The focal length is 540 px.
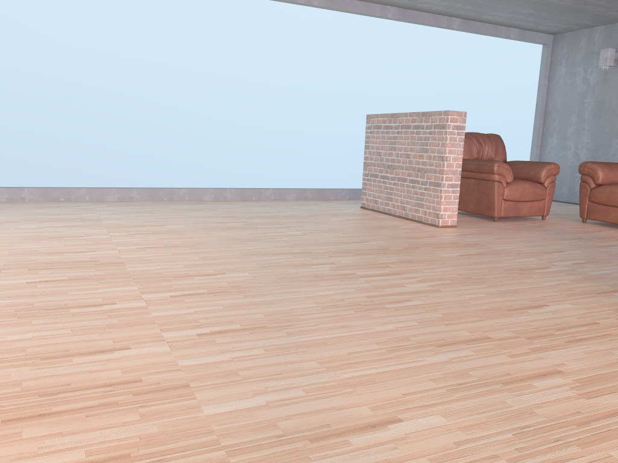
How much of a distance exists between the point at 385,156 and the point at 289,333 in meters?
3.91

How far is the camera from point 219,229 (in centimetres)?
427

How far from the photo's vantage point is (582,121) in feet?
25.1

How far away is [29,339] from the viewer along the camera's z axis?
188 cm

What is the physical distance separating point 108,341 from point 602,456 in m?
1.55

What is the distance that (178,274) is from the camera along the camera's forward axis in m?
2.86

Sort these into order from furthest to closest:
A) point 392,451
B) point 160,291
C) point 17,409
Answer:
point 160,291
point 17,409
point 392,451

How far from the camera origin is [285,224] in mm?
4702

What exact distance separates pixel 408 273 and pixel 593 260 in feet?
5.02

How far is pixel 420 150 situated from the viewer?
5.13m

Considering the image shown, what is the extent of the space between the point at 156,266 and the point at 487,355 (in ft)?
6.09

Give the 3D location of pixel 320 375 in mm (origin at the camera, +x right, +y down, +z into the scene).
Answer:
(37, 456, 1694)

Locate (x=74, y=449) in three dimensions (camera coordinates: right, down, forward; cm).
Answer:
(-54, 51, 124)

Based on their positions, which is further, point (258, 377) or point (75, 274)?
point (75, 274)

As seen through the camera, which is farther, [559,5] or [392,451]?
[559,5]

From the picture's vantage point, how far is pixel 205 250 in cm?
348

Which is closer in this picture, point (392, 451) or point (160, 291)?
point (392, 451)

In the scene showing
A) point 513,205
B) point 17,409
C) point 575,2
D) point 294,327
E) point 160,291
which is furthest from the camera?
point 575,2

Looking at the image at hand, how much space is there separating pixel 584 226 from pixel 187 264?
4.21 m

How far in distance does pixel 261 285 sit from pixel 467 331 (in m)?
1.04

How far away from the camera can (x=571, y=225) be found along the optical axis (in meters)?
5.47

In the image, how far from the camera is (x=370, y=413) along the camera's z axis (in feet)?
4.82

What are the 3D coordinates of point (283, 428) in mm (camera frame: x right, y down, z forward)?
(-64, 505, 1373)
